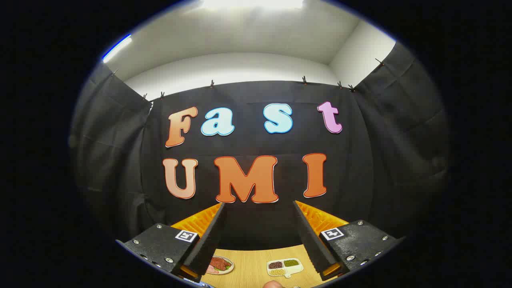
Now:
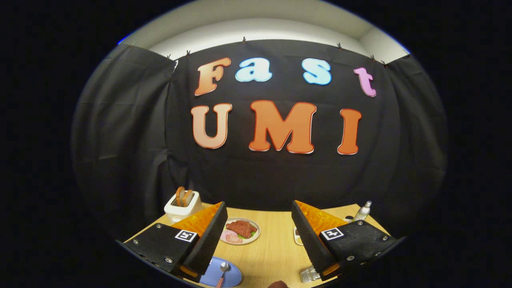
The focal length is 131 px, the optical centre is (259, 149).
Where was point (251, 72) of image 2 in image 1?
[215, 124]
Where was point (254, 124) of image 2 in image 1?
[219, 180]
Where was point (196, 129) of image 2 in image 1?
[168, 180]
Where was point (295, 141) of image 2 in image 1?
[258, 193]
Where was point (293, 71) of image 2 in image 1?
[255, 121]
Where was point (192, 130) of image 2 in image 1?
[164, 180]
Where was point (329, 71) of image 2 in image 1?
[290, 115]
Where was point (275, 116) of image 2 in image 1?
[237, 172]
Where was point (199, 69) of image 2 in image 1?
[170, 117]
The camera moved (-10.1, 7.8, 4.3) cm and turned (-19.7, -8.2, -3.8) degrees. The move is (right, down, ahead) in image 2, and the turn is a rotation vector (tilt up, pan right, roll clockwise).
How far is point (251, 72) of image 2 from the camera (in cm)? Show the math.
In image 1: (215, 124)
Lens distortion: too large to triangulate
Depth ≈ 65.0 cm
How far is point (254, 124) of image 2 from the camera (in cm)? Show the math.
In image 1: (219, 180)
Lens distortion: too large to triangulate
Depth ≈ 70.0 cm
